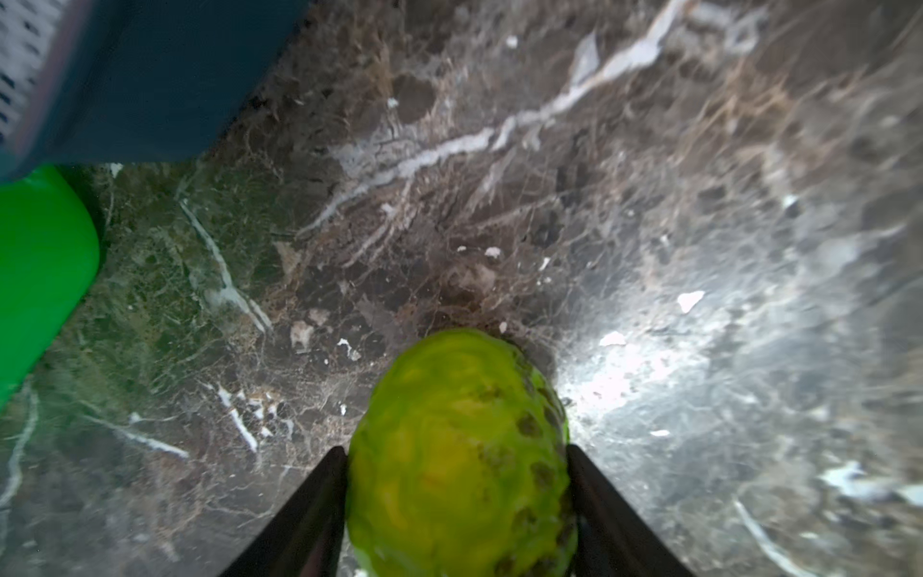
Question: Is the fruit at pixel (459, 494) at a distance of less than 0.013 metres from the tips of the gripper fingers?
A) No B) Yes
Answer: A) No

